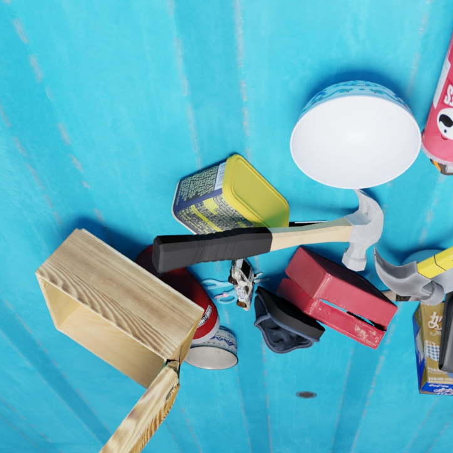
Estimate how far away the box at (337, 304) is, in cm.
91.6
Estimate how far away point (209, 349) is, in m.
1.15
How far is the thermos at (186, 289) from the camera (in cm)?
99.4
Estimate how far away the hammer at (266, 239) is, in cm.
75.8
